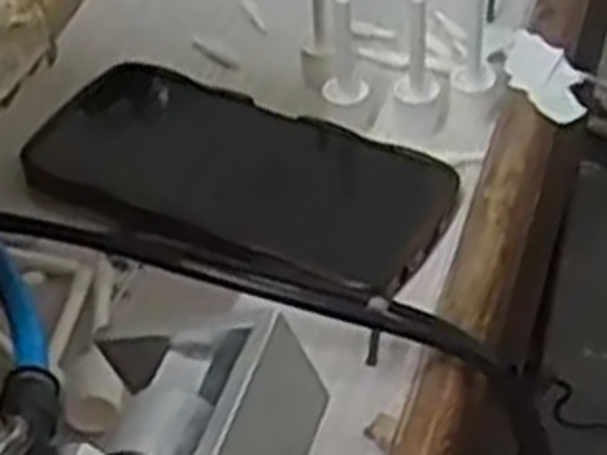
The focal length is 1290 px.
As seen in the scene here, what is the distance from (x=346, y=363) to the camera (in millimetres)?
455

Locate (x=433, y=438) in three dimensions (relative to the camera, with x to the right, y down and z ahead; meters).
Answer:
(0.042, 0.069, 0.419)

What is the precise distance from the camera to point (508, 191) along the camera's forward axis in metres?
0.515

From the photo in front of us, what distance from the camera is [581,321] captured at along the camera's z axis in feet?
4.614

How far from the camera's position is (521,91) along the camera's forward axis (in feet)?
1.819

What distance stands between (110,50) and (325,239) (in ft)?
0.440

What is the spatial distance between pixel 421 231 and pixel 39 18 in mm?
201

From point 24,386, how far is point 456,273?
0.666ft

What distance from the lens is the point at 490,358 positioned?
443mm

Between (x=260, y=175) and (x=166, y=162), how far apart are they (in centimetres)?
4.1

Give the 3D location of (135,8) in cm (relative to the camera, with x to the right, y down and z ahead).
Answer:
(-8.0, -10.4, 62.9)

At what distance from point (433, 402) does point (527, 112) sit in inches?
6.55

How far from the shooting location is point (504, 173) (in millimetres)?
516

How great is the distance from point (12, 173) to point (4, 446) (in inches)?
9.87

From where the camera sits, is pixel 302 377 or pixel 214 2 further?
pixel 214 2

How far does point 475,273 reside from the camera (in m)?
0.473

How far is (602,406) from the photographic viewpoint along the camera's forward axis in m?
1.348

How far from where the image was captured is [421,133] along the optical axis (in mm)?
544

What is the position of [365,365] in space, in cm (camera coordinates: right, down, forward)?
(2.2, 4.9, 45.2)
